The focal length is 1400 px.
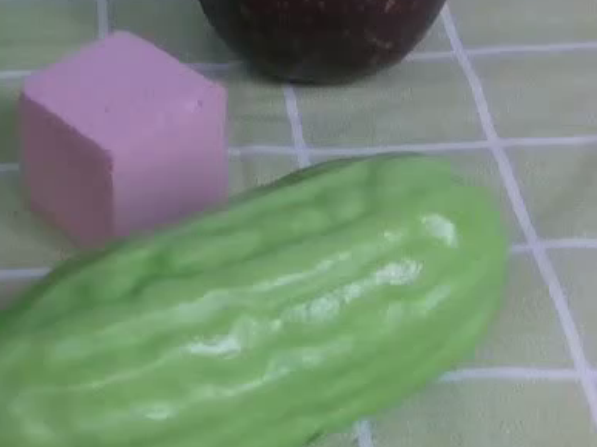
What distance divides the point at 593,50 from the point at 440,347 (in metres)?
0.15

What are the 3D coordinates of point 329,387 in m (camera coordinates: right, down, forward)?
(0.006, 0.031, 0.263)

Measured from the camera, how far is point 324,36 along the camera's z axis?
1.170 ft

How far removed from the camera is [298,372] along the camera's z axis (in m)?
0.26

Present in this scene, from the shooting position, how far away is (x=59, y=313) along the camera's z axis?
0.805ft

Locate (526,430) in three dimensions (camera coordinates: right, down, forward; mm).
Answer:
(46, 42, 292)

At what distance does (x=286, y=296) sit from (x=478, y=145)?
123 millimetres

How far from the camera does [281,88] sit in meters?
0.38

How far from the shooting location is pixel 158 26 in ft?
1.31

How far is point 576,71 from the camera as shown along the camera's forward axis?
15.28 inches

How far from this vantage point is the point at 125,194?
12.11 inches

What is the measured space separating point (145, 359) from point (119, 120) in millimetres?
78

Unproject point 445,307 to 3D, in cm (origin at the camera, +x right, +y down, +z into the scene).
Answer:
(2.8, 1.6, 27.5)

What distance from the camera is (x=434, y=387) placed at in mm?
299

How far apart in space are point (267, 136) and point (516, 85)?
2.72 inches

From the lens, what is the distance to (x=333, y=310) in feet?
0.85
